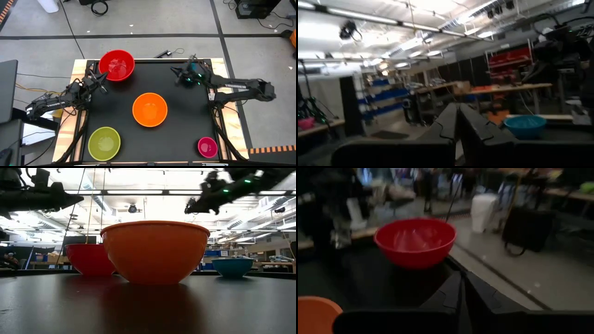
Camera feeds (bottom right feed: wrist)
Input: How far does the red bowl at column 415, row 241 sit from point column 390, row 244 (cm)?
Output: Around 9.0 cm.
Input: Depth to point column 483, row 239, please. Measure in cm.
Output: Around 229.7 cm.
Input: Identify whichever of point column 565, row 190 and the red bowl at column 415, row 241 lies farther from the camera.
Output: Point column 565, row 190.
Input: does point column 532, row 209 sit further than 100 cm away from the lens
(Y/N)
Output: Y.
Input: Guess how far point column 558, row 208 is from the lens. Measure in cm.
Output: Around 212.2 cm.
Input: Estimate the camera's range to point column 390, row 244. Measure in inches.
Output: Around 20.4 in.
